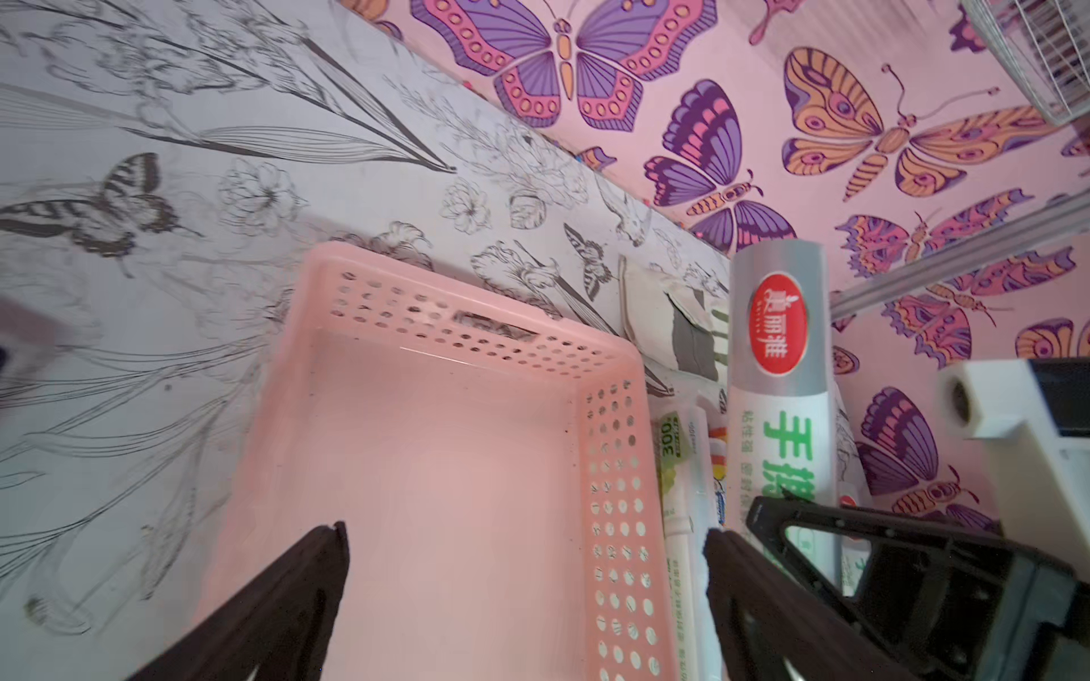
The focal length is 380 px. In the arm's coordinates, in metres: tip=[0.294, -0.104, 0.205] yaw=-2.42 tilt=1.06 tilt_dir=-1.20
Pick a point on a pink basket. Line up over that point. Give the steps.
Pink basket: pixel (452, 424)
Where the gripper would land: (370, 551)
Error right in the image ≈ 0.045 m
Error up in the image ≈ 0.082 m
Image right, in the arm's axes = (cos(yaw), sin(yaw)) = (cos(-2.42), sin(-2.42)) = (-0.751, -0.661)
Image up, in the arm's axes = (-sin(yaw), cos(yaw)) = (0.661, -0.751)
Move = error right × image right + error up × image up = 0.045 × (-0.751, -0.661) + 0.082 × (0.661, -0.751) = (0.020, -0.091) m
New position = tip + move = (0.294, -0.104) + (0.020, -0.091) = (0.314, -0.195) m
Distance to move = √(0.020² + (-0.091)²) = 0.093 m
Already lined up (within 0.02 m)? 0.093 ≥ 0.02, so no
